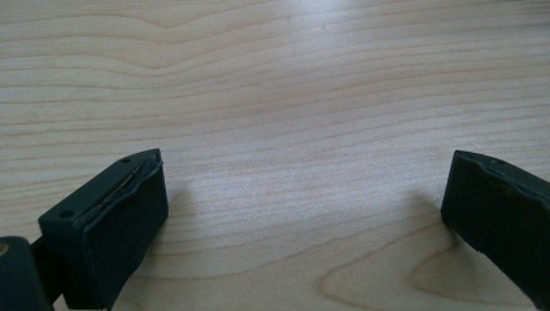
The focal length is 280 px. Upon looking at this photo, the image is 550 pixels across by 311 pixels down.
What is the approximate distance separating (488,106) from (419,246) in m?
0.07

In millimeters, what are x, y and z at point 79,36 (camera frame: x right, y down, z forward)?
(-93, -57, 133)

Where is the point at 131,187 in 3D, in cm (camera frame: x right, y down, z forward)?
(-3.5, 0.8, 6.8)

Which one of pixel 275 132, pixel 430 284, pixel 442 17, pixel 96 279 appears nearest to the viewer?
pixel 96 279

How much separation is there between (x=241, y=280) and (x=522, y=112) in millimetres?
128

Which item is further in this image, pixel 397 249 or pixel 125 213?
pixel 397 249

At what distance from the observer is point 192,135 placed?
0.366 feet

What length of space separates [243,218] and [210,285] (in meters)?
0.02

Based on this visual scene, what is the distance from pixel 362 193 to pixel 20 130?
0.14m

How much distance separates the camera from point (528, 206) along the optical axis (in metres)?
0.06

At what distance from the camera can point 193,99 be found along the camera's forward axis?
118 mm

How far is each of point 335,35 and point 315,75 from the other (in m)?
0.03

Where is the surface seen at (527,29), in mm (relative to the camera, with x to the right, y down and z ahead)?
(119, -60, 132)

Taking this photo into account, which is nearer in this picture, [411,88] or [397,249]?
[397,249]

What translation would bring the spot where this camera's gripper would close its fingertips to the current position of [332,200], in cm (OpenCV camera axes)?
(1.1, 1.4, -1.1)

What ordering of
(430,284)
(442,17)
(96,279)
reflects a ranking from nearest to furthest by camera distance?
(96,279), (430,284), (442,17)

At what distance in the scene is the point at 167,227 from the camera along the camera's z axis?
0.319 feet

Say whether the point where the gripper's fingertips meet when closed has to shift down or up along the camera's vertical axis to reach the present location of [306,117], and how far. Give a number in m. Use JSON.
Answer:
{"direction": "up", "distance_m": 0.018}

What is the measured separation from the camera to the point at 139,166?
0.239 feet

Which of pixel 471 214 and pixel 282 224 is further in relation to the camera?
pixel 282 224

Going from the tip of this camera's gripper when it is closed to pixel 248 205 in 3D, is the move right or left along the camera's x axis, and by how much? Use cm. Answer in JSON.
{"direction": "left", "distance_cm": 1.9}

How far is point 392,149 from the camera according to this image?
108 mm

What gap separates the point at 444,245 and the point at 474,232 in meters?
0.02

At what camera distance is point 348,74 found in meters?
0.12

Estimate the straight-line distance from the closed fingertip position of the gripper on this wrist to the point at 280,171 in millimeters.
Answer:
11

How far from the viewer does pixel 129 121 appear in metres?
0.12

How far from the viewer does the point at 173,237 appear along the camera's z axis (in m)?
0.10
